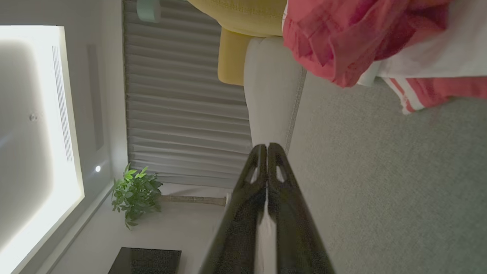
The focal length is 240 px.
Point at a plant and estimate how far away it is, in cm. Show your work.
Pixel: (135, 190)
Endpoints: (117, 209), (156, 177)
Size in pixels = sqrt((156 - 117)**2 + (209 - 177)**2) = 50 px
Real size ~ 70.3 cm
Depth = focal length * real size / size in pixels = 240 * 70.3 / 50 = 337.4 cm
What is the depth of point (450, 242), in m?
0.131
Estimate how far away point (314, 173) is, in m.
0.302
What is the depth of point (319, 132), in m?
0.305
